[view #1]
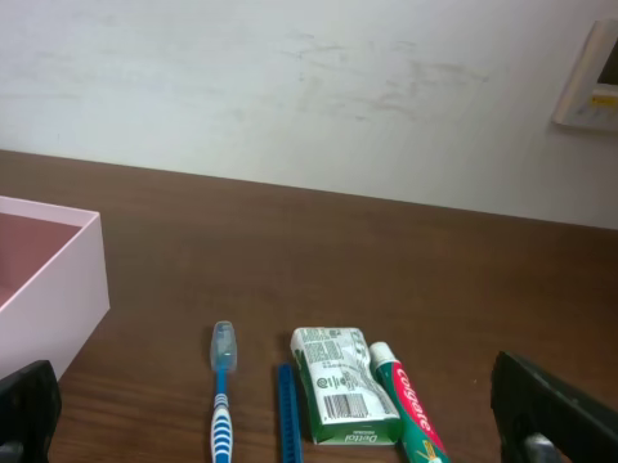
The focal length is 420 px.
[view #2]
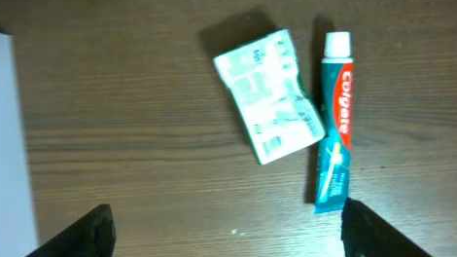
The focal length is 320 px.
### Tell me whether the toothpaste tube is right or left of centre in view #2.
right

